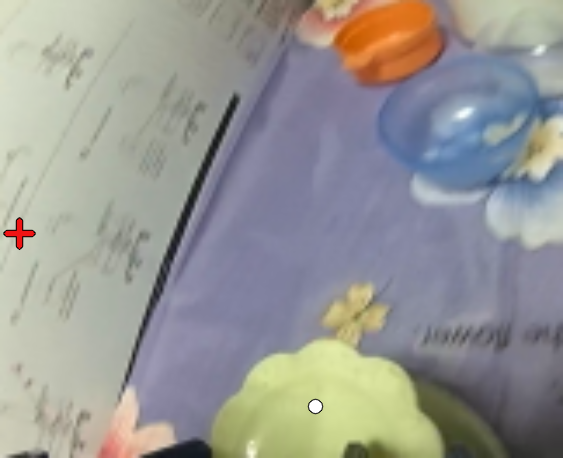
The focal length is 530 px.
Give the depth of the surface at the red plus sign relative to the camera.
The camera sees the surface at the red plus sign at a depth of 0.382 m.

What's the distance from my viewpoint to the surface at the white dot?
Looking through the camera, the surface at the white dot is about 0.168 m away.

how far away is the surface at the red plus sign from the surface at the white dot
The surface at the white dot and the surface at the red plus sign are 0.311 m apart.

